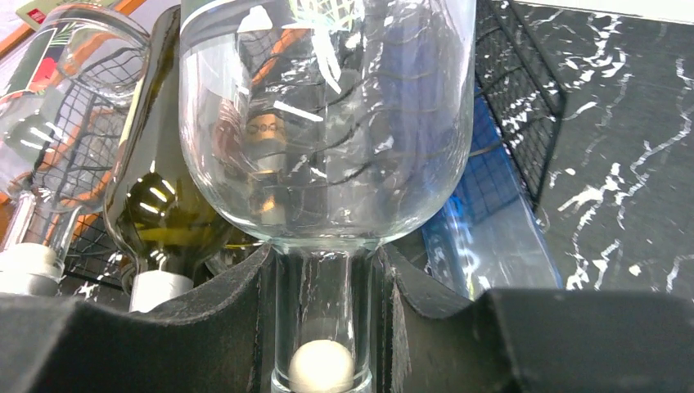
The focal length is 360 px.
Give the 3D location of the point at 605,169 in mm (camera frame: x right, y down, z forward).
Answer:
(216, -26, 295)

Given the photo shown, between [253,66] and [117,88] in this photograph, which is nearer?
[253,66]

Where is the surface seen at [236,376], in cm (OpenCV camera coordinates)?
(-2.3, 3.7, 7.5)

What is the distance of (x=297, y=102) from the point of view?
0.259 feet

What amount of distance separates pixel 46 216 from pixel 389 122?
0.247 metres

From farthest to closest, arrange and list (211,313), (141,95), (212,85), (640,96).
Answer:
1. (640,96)
2. (141,95)
3. (212,85)
4. (211,313)

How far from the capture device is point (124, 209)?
0.639 feet

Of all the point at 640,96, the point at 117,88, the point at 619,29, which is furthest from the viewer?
the point at 619,29

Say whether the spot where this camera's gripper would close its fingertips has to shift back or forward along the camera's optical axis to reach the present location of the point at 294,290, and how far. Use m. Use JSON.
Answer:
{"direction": "back", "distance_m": 0.046}

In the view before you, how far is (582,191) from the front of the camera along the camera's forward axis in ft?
0.958

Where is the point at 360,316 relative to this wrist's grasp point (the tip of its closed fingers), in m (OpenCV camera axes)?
(0.012, 0.016, -0.046)

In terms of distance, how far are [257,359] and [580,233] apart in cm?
27.9

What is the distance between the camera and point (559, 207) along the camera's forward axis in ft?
0.955

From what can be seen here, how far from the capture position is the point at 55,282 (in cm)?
21.0

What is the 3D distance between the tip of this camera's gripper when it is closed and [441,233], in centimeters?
16.5

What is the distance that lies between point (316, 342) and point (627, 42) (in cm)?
42.2

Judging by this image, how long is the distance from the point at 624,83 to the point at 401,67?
35.4 centimetres

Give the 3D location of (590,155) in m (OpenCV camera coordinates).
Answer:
(0.210, -0.039, 0.304)

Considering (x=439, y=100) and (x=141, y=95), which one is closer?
(x=439, y=100)

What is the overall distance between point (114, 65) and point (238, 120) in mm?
253

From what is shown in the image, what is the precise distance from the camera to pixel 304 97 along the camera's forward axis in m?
0.079

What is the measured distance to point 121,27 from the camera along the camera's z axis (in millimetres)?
286

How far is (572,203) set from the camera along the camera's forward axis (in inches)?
11.41

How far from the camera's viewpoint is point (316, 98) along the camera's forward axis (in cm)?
7.9

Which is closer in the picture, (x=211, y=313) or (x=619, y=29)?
(x=211, y=313)

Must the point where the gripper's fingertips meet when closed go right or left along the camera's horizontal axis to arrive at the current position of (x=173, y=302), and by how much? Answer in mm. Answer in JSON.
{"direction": "left", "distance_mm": 31}

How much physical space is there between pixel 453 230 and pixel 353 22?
23.0 cm
